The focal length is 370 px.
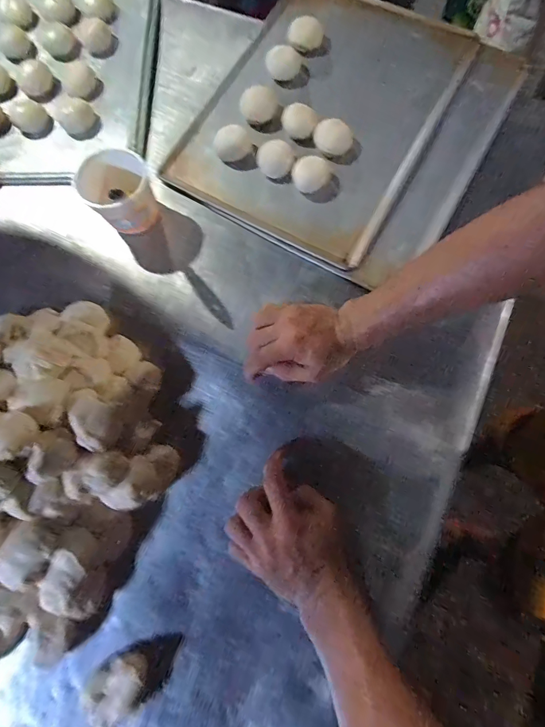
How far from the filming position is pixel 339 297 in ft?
1.617

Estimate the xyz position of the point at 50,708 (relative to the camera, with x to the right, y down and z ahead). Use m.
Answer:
(-0.228, 0.355, 0.438)

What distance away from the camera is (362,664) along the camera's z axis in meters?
0.330

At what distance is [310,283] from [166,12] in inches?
21.79

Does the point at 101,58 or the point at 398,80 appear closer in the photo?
the point at 398,80

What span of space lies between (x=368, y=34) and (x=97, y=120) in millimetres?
447

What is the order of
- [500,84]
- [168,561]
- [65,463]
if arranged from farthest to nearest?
1. [500,84]
2. [168,561]
3. [65,463]

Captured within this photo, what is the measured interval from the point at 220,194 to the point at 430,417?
0.421m

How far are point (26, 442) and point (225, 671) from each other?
1.037ft

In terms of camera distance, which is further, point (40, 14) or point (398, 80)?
point (40, 14)

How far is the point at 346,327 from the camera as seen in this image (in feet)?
1.395

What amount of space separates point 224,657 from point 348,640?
0.526ft

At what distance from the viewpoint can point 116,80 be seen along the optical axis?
58.6cm

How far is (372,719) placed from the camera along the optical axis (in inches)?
11.86

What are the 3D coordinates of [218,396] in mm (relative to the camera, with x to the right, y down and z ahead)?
(-65, 38, 475)

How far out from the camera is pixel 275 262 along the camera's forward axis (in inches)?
20.17

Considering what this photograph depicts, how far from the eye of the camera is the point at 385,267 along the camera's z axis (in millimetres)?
491

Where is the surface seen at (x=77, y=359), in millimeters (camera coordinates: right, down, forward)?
(-220, -7, 444)

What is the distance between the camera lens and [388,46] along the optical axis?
533mm

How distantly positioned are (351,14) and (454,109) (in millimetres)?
237

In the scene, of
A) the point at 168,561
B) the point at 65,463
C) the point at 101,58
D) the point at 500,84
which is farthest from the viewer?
the point at 101,58

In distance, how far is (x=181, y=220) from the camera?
0.536 meters

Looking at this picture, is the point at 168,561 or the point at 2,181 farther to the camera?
the point at 2,181
